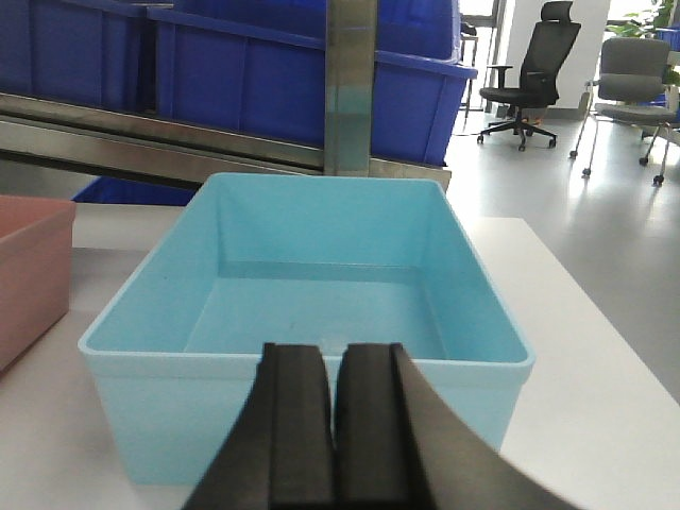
Query: Is a blue box visible?
Result: yes
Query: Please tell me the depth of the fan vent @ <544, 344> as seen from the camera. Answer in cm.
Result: fan vent not visible
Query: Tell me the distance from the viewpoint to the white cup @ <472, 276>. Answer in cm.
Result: not visible
Query: Camera-to-white worktop @ <574, 372> range, in cm?
Result: approximately 44.1 centimetres
